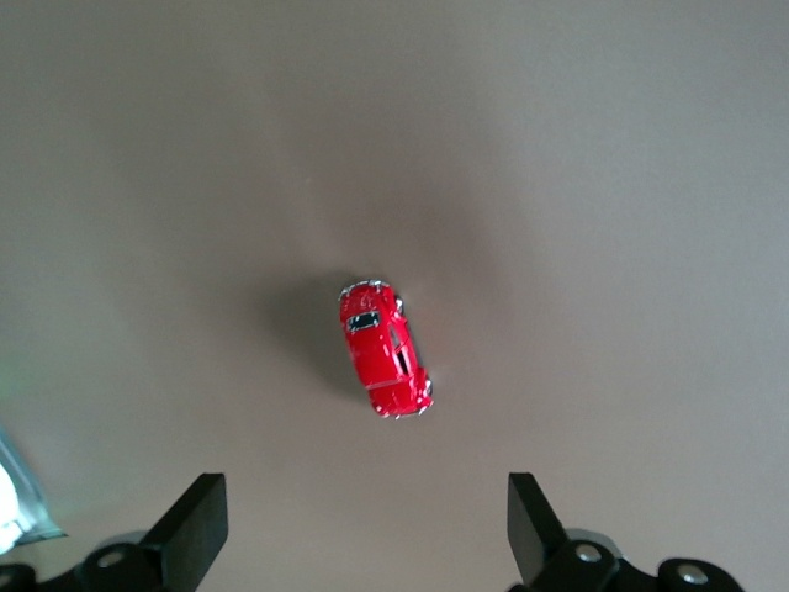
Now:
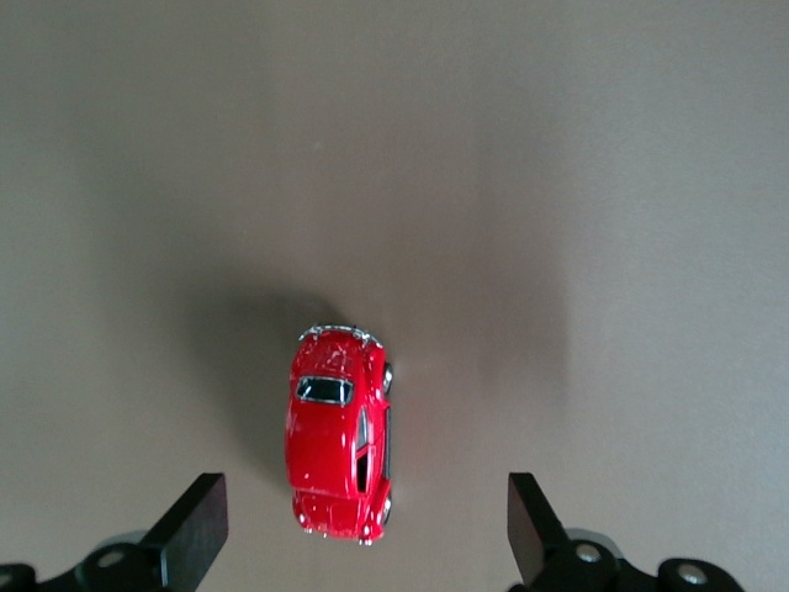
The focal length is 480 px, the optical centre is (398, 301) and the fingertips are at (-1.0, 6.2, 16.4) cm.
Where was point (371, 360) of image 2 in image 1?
[385, 295]
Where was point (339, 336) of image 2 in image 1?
[361, 288]
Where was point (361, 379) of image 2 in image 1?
[383, 308]
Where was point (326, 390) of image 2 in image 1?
[364, 321]
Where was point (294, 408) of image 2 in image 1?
[350, 342]
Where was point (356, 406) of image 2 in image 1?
[385, 324]
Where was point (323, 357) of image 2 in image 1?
[356, 303]
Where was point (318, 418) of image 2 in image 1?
[366, 340]
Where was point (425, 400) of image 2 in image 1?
[427, 309]
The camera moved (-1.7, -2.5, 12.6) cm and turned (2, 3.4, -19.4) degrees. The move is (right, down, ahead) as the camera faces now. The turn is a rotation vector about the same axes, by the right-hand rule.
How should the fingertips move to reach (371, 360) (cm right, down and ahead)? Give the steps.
Match in image 1: (385, 295)
Lens distortion: small
With the camera's turn undone = (385, 295) rotated by (-2, -3.4, 19.4) degrees = (357, 303)
Shift in y = 303 - 360 = -57 px
Pixels from centre = 303 - 301 = 2 px
Depth = (focal length * move down - pixels from centre * move ahead) / shift = (480 * (-2.5) - 2 * 12.6) / (-57) = (-1200 - 25.2) / (-57) = -1225.2 / (-57) = 21.5 cm
Right of the camera = (x - centre x) * depth / focal length = (371 - 398) * 21.5 / 480 = -1.2 cm
Down from the camera = (y - centre y) * depth / focal length = (360 - 301) * 21.5 / 480 = 2.6 cm
From the fingertips = (right, down, depth) - fingertips = (-1.2, 2.6, 21.5) - (-1.0, 6.2, 16.4) = (-0.2, -3.6, 5.1) cm
Would the fingertips close on that exact spot? no
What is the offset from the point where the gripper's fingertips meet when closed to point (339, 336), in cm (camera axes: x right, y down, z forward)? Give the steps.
Match in image 1: (361, 288)
Lens distortion: small
With the camera's turn undone = (361, 288) rotated by (-2, -3.4, 19.4) degrees = (336, 288)
Shift in y = 288 - 336 = -48 px
Pixels from centre = 288 - 301 = -13 px
Depth = (focal length * move down - pixels from centre * move ahead) / shift = (480 * (-2.5) - (-13) * 12.6) / (-48) = (-1200 - (-163.8)) / (-48) = -1036.2 / (-48) = 21.6 cm
Right of the camera = (x - centre x) * depth / focal length = (339 - 398) * 21.6 / 480 = -2.7 cm
Down from the camera = (y - centre y) * depth / focal length = (336 - 301) * 21.6 / 480 = 1.6 cm
From the fingertips = (right, down, depth) - fingertips = (-2.7, 1.6, 21.6) - (-1.0, 6.2, 16.4) = (-1.7, -4.6, 5.2) cm
Would the fingertips close on that exact spot? no
